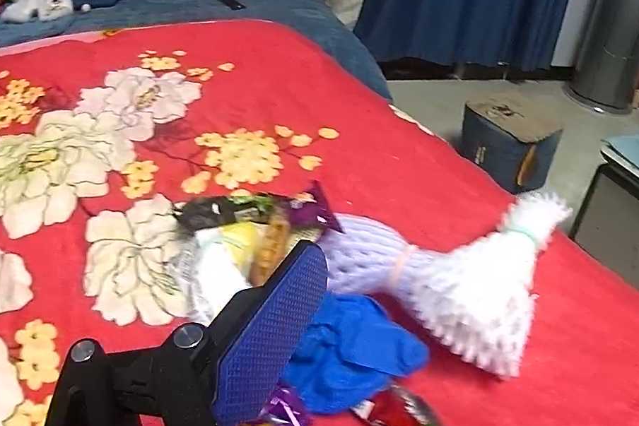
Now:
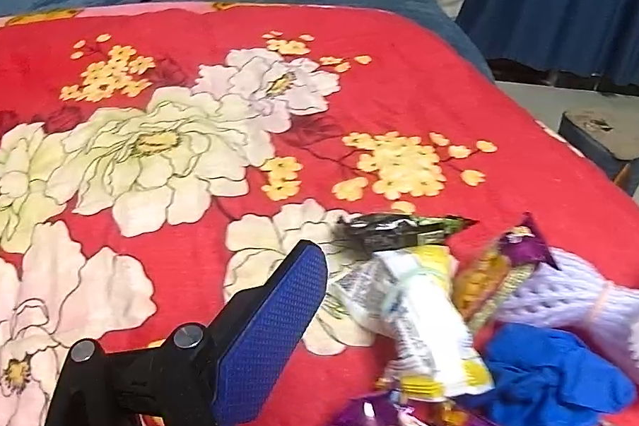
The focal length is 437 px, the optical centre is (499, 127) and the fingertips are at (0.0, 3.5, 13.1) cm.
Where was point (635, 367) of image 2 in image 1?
[424, 328]
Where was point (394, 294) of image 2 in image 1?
[195, 262]
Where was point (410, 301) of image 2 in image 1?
[200, 266]
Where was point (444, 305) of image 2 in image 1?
[228, 267]
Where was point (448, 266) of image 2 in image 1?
[253, 238]
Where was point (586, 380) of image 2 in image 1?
[367, 340]
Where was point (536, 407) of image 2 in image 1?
[318, 366]
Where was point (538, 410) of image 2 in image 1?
[320, 369]
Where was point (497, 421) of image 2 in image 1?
[285, 380]
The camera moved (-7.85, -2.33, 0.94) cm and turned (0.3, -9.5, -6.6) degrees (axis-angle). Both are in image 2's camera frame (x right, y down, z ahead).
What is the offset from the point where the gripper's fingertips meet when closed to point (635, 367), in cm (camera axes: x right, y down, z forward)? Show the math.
In image 1: (424, 328)
Lens distortion: too large to triangulate
Depth by eye ≈ 18.7 cm
Right of the camera ≈ 6.8 cm
Down from the camera ≈ 12.0 cm
Offset = (right, down, depth) - fingertips = (6.8, 12.0, 18.7) - (0.0, 3.5, 13.1) = (6.8, 8.5, 5.6) cm
If I closed now, would that point be between the fingertips? no
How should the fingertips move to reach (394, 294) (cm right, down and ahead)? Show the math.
In image 1: (195, 262)
Lens distortion: too large to triangulate
Depth by eye ≈ 17.9 cm
Right of the camera ≈ -4.7 cm
Down from the camera ≈ 7.4 cm
Offset = (right, down, depth) - fingertips = (-4.7, 7.4, 17.9) - (0.0, 3.5, 13.1) = (-4.7, 3.9, 4.8) cm
If I closed now, would that point be between the fingertips? no
